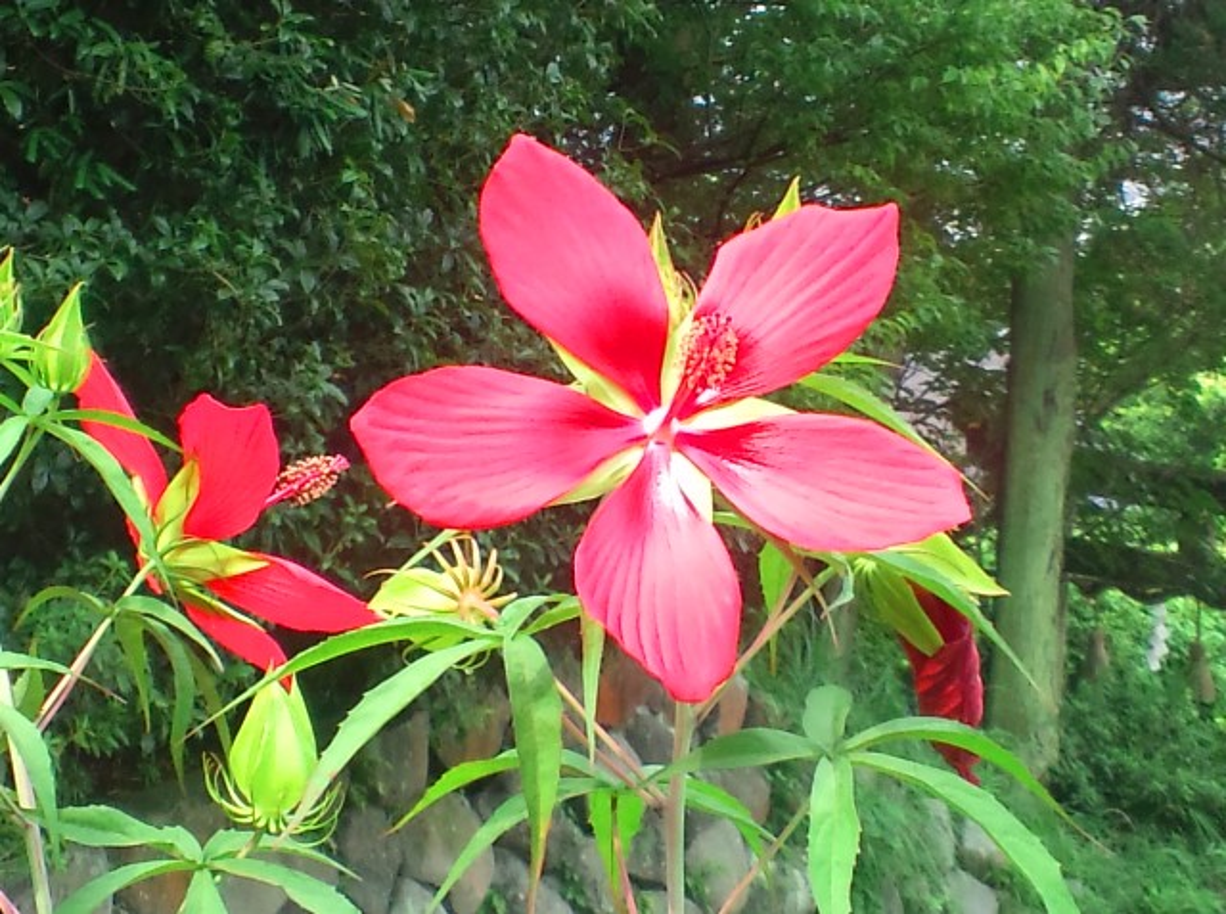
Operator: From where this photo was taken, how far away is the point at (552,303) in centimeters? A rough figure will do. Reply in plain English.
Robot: The z-distance from the camera to the point at (552,303) is 49 centimeters.
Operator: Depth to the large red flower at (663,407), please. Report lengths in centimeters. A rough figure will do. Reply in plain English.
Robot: Looking through the camera, the large red flower at (663,407) is about 51 centimeters away.
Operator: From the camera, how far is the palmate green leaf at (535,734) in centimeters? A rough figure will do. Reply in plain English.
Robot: The photo places the palmate green leaf at (535,734) at a depth of 46 centimeters.
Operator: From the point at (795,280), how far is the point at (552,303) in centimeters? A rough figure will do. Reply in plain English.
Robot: From the point at (795,280) to the point at (552,303) it is 6 centimeters.
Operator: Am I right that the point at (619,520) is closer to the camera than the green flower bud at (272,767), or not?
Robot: yep
